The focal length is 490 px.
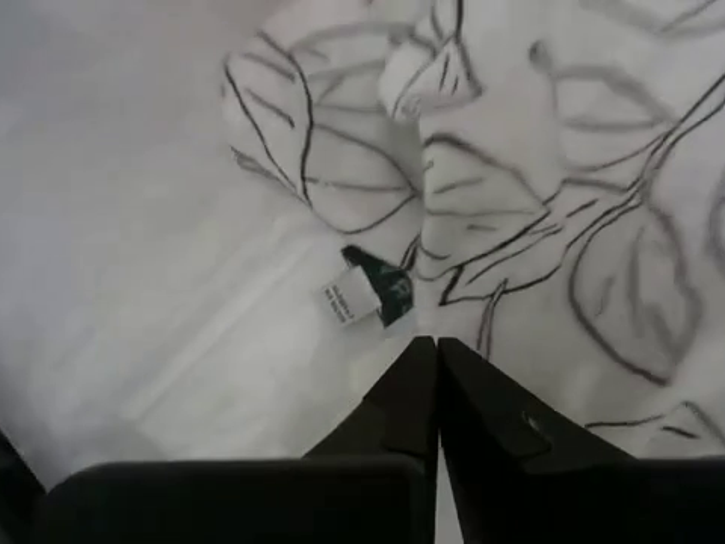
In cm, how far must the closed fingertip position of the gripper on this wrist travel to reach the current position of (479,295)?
4.1

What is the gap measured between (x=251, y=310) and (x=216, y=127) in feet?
0.202

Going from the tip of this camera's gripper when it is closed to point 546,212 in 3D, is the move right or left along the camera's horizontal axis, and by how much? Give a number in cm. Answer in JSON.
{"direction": "right", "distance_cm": 3.6}

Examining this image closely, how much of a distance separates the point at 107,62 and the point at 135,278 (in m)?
0.076

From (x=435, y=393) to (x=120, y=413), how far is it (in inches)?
5.39

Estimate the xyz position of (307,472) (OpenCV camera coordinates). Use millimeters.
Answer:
(-4, 15, 35)

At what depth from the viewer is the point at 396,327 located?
0.150 m

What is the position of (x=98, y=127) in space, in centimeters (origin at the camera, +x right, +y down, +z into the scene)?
(-9.2, -5.0, 17.6)

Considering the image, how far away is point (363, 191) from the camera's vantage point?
15.5 cm

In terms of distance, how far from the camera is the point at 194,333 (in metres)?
0.166

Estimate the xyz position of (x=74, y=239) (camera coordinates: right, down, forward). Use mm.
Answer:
(-101, -11, 178)

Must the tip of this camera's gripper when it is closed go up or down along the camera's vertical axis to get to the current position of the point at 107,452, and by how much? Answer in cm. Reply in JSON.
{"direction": "down", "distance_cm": 4.3}

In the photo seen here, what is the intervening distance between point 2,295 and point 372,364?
0.140 m

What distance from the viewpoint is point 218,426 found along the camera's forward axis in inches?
6.44

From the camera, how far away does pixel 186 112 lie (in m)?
0.168

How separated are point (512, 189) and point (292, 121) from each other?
0.073 metres

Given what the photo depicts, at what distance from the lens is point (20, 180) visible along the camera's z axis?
7.21 inches

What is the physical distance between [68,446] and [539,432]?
0.177m

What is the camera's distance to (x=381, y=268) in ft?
0.502

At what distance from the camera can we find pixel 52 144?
0.180 metres

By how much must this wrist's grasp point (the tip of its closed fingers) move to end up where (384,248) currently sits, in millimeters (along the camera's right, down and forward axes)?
(-9, -28, 45)

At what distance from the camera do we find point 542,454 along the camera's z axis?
0.188 ft
